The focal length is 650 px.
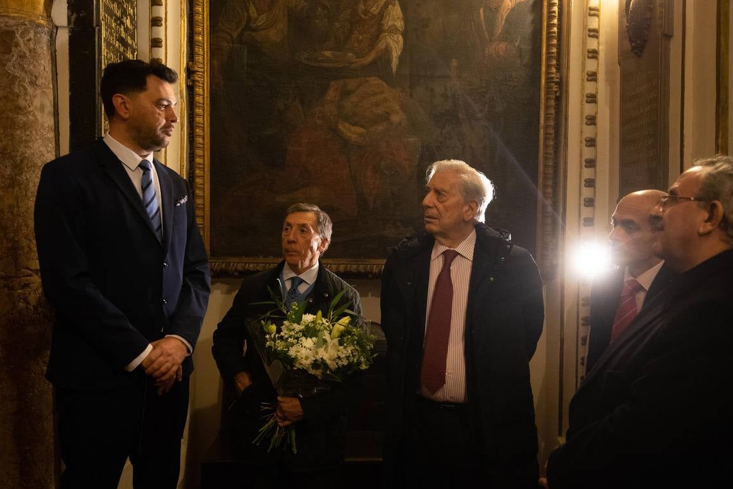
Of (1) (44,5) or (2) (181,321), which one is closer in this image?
(2) (181,321)

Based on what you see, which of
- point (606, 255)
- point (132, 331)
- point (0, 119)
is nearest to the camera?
point (132, 331)

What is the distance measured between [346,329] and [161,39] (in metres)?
2.54

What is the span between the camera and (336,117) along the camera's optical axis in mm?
4718

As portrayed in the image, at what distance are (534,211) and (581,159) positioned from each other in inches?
19.6

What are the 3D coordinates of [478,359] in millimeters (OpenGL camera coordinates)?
(484, -496, -2785)

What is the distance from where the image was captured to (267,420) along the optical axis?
114 inches

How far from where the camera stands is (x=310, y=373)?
2753 millimetres

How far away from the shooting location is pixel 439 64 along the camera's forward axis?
15.6 ft

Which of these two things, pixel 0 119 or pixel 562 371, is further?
pixel 562 371

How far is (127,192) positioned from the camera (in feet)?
8.63

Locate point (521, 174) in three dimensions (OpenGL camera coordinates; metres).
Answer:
(1.15, 0.52, -4.79)

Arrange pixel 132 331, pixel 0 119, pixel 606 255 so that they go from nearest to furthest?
pixel 132 331, pixel 0 119, pixel 606 255

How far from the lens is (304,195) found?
15.5 ft

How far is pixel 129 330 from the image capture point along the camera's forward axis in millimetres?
2500

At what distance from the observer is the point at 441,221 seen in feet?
9.77

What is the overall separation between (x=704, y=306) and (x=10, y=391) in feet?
9.99

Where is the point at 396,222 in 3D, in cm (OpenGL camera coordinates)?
(22, 16, -476)

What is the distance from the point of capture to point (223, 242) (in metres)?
4.71

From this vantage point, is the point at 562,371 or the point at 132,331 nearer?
the point at 132,331

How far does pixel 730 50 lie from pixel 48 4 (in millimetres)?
3534

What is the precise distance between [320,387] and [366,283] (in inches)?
82.3

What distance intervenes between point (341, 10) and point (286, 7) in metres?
0.39
